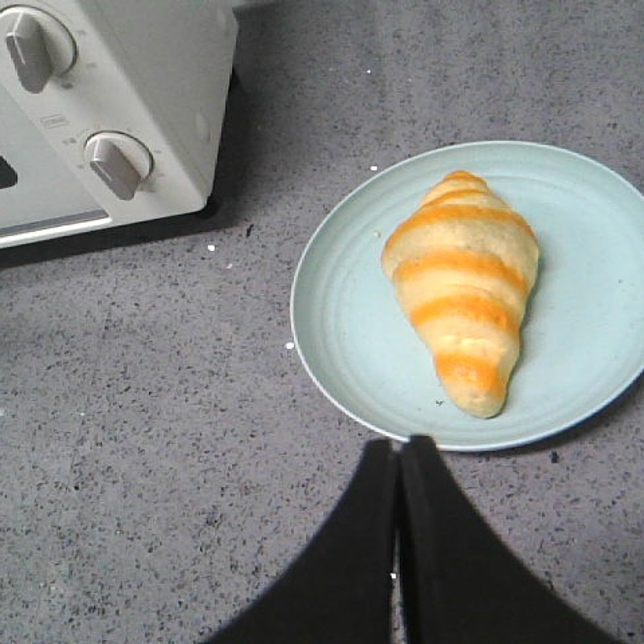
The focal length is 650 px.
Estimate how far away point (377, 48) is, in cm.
53.5
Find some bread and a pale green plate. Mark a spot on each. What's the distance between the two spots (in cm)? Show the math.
Bread: at (459, 262), depth ≈ 32.7 cm
Pale green plate: at (601, 302), depth ≈ 34.7 cm
Offset in the image plane ≈ 7.9 cm
Depth offset = 34.7 - 32.7 = 2.0 cm
Total distance = √(offset in the image plane² + depth offset²) = √(7.9² + 2.0²) = 8.1 cm
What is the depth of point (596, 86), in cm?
45.3
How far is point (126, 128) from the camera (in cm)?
36.3
